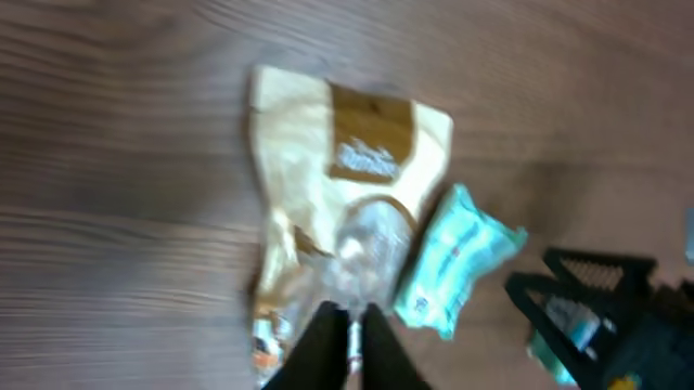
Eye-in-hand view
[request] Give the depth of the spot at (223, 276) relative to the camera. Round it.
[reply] 25 centimeters
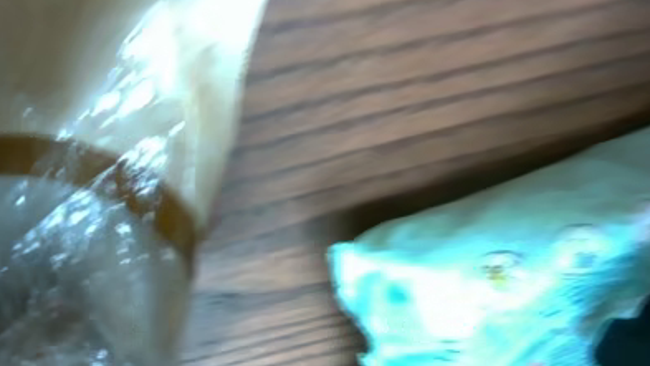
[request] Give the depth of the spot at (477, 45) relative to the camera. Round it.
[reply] 11 centimeters
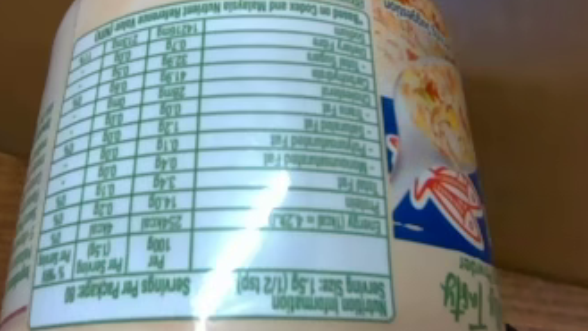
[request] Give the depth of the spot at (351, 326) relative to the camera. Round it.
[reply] 6 centimeters
